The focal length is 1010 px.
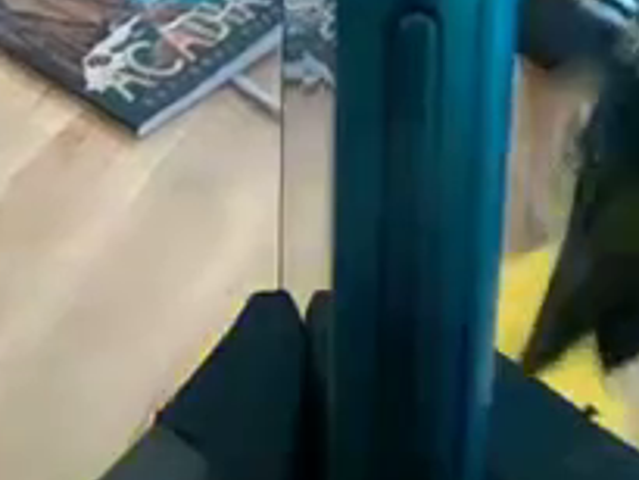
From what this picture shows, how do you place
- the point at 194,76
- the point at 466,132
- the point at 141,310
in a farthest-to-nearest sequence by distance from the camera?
the point at 194,76, the point at 141,310, the point at 466,132

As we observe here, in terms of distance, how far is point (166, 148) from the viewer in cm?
44.0

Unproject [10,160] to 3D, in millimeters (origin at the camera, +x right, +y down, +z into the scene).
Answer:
(-124, -32, 398)

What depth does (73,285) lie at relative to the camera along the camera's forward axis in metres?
0.356

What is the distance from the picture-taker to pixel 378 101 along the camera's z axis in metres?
0.061

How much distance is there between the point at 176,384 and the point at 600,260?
0.142 metres

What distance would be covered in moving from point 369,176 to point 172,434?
0.025 meters

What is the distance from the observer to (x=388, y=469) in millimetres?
68

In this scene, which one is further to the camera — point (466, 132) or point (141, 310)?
point (141, 310)

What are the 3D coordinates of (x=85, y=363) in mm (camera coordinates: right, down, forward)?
(-77, 40, 331)

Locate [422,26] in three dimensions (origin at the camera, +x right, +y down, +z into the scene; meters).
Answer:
(0.006, -0.013, 0.059)

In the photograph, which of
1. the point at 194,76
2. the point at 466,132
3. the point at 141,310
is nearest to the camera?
the point at 466,132

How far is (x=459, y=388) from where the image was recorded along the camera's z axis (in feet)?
0.219

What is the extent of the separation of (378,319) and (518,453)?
0.016 m

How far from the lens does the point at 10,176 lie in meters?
0.390

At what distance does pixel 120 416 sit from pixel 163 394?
1.8cm

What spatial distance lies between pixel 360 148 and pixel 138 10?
0.469 m

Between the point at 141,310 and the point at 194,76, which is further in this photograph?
the point at 194,76

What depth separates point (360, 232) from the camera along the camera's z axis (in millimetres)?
64

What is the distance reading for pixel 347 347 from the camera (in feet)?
0.219

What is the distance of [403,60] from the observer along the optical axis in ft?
0.197
